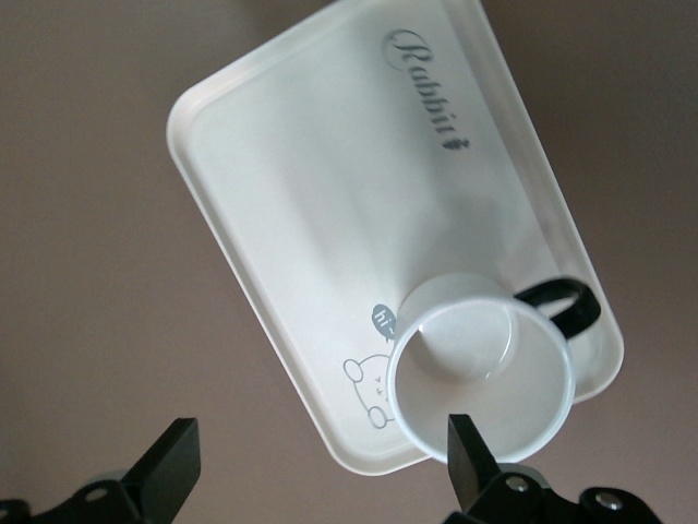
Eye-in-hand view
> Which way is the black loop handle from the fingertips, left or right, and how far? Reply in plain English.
Roughly 5.2 in right.
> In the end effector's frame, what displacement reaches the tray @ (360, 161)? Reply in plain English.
It's 0.6 in right, 4.8 in up and 5.2 in forward in the gripper's frame.
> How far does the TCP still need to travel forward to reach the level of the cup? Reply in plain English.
Estimated 5.2 in.
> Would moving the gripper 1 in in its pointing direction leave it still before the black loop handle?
yes
